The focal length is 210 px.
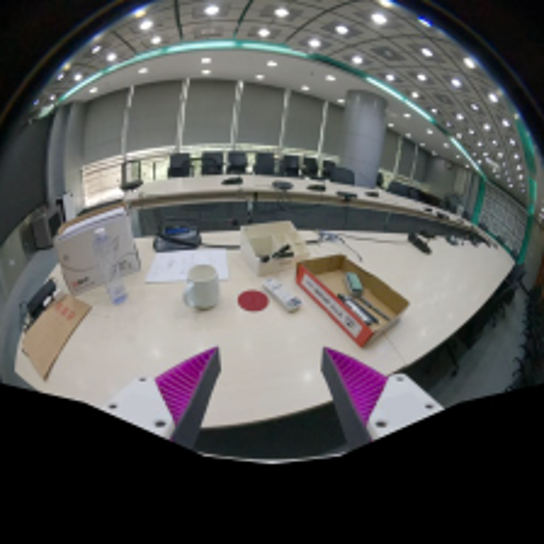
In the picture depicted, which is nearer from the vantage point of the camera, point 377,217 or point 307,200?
point 307,200

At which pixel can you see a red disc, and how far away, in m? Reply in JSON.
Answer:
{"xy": [253, 302], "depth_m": 0.613}

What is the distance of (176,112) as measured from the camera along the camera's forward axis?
3.453 meters

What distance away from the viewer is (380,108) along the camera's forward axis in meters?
3.094

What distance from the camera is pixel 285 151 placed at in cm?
522.5

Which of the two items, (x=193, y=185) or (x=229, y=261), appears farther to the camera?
(x=193, y=185)

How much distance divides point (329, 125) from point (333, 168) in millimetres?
3254

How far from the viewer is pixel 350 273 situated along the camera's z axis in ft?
2.445

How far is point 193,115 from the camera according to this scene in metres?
3.697

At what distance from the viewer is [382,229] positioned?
279.5cm

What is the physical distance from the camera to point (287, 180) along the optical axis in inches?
100.12

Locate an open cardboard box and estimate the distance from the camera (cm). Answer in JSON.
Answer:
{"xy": [355, 297], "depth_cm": 67.5}

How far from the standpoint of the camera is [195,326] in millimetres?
508

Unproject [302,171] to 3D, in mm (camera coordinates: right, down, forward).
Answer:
(831, -2858, 5584)

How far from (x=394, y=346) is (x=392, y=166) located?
28.366ft

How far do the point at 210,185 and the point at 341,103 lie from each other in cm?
547.5

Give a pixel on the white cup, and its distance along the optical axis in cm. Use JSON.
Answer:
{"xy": [202, 287], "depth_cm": 51.3}

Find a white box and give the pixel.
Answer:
[95, 251]

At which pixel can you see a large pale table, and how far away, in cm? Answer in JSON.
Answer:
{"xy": [414, 304], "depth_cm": 67.5}

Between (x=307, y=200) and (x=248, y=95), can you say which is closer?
(x=307, y=200)

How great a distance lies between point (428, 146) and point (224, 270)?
9699 mm

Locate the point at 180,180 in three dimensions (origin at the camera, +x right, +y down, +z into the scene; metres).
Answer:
(-1.089, -1.060, 2.171)
